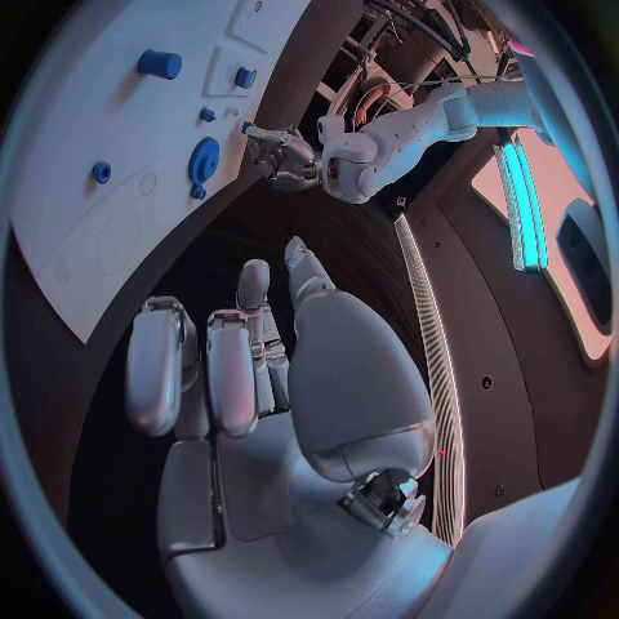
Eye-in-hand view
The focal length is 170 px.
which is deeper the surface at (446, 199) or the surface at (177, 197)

surface at (446, 199)

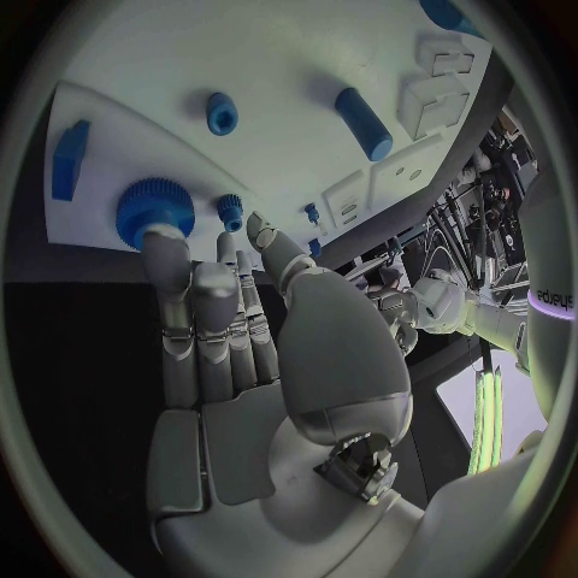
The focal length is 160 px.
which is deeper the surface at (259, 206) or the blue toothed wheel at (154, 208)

surface at (259, 206)

